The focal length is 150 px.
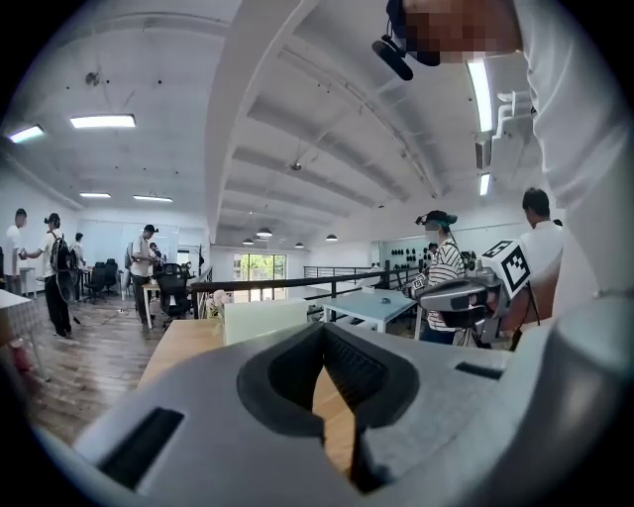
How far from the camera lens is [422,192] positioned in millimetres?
4547

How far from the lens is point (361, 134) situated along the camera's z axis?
242.0 centimetres

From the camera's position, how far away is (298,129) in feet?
7.42

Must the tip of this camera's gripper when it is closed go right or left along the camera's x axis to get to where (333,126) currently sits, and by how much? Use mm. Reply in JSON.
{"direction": "right", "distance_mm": 248}

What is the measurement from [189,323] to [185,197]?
5.25 m

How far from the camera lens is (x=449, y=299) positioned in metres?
0.18

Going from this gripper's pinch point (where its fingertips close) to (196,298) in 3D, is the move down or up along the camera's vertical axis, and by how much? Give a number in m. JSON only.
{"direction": "down", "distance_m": 0.349}

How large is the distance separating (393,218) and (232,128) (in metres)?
6.07

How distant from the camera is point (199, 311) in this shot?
1.04m

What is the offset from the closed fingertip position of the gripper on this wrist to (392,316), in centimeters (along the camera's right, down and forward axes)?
(63.3, 52.6, 103.4)

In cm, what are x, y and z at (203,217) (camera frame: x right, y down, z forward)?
(-398.7, -111.2, 439.6)

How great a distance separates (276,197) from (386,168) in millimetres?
3593

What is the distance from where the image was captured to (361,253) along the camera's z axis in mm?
6212

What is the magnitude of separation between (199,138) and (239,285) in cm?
316.8

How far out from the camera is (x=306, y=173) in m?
4.01

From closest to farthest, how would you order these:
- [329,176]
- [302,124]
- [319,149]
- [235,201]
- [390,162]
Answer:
1. [302,124]
2. [319,149]
3. [390,162]
4. [329,176]
5. [235,201]

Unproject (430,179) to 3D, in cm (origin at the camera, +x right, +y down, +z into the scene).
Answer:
(300.7, -186.9, 323.9)

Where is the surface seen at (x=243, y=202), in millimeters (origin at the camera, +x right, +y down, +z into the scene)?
(-2875, -1797, 5241)

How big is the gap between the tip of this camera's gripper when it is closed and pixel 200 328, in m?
1.10

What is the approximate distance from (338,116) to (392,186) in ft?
10.43

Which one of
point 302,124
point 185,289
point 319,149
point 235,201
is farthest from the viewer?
point 235,201

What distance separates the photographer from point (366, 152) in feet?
9.69

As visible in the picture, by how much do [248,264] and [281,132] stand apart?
5.10m

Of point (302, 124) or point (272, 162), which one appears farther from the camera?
point (272, 162)

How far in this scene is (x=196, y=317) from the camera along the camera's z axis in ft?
3.13

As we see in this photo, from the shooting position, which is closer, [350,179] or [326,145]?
[326,145]
